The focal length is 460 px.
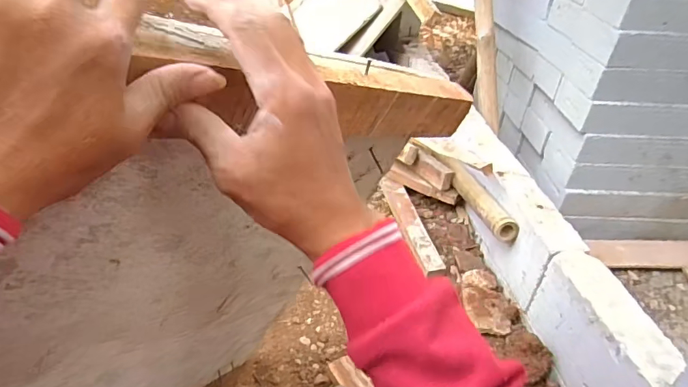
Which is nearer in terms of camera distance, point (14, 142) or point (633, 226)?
point (14, 142)

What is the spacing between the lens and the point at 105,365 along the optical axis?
54.3 cm

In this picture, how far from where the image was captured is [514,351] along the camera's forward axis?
1.001m

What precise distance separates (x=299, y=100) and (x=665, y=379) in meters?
0.806

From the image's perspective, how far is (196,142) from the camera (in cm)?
26.1

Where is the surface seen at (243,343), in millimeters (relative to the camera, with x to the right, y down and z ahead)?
(-175, 262, 803)

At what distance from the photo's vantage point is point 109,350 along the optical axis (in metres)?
0.527

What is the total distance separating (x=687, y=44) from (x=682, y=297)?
2.634 feet

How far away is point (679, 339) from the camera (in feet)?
4.439

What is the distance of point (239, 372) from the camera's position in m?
0.909

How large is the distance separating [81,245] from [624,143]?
1.593m

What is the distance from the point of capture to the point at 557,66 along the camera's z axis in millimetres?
1613

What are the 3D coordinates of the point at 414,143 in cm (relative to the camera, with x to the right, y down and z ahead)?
(22.2, -16.0, 145.5)

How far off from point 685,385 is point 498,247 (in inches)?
24.75

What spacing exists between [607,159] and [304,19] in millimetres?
1697

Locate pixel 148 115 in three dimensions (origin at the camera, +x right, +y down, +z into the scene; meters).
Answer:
(-0.102, -0.041, 0.239)

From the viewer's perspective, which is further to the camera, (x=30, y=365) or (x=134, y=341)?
(x=134, y=341)

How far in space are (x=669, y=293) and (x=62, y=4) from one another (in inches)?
71.90

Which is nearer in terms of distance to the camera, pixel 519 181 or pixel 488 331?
pixel 488 331

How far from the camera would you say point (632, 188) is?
1.589m

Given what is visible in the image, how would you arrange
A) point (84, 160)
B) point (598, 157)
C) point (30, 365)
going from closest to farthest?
point (84, 160)
point (30, 365)
point (598, 157)

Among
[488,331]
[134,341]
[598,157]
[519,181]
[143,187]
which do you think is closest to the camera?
[143,187]

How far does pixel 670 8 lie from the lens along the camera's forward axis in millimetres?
1230
